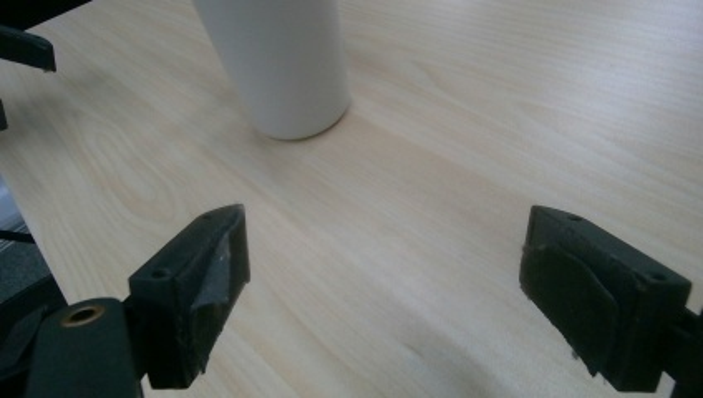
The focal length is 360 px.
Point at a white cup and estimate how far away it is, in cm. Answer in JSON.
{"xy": [274, 37], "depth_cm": 17.9}
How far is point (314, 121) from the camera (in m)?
0.223
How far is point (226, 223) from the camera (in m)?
0.088
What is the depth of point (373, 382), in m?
0.139
